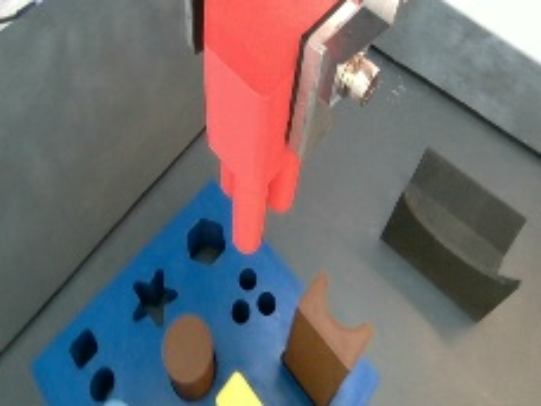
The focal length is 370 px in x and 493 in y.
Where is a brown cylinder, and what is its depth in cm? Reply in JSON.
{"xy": [191, 359], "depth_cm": 29.4}
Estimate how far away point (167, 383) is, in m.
0.335
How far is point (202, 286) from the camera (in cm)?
37.7
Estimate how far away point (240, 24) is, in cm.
13.4
